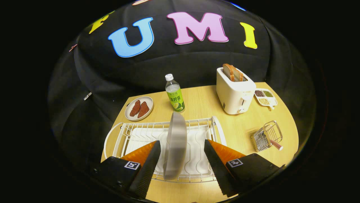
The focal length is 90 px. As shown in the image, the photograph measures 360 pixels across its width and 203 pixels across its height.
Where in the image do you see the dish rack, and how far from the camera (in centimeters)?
[120,136], 31.0 centimeters

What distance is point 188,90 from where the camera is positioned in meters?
0.582

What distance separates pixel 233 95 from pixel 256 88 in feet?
1.083

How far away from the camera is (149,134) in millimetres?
363

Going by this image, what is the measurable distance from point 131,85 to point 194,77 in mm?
457

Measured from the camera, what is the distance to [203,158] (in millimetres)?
255

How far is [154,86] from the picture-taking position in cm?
60.2

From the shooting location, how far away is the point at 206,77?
0.574 metres

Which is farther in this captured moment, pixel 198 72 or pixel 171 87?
pixel 198 72

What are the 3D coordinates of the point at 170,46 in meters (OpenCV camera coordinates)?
(-0.065, -0.369, 0.401)

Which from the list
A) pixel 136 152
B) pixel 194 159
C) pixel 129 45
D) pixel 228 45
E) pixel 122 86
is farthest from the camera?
pixel 122 86

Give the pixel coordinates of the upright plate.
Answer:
[175, 144]

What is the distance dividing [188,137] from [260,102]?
433 mm

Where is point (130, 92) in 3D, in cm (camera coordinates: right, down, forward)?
(-41.5, -11.6, 63.5)

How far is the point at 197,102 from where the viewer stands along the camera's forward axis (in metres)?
0.483

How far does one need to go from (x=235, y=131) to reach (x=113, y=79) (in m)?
0.822

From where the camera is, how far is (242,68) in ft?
1.728

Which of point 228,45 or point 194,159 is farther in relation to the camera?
point 228,45

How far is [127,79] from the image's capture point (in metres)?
0.533
